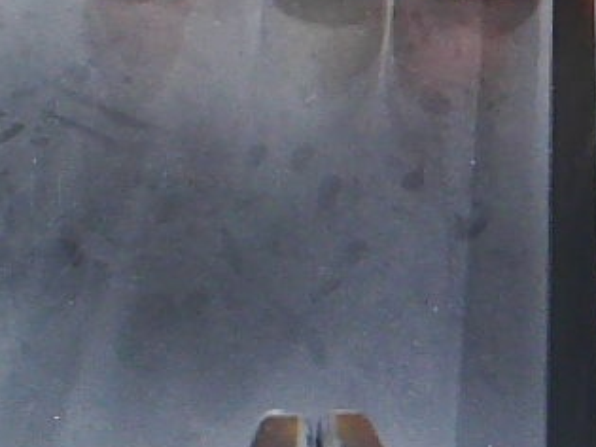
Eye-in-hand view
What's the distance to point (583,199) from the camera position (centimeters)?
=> 48.4 cm
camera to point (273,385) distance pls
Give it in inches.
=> 18.3 in
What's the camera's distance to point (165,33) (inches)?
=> 22.5 in
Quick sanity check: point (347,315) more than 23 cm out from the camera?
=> yes
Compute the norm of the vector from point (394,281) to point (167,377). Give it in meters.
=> 0.130 m
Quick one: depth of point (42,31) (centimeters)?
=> 56.4 cm
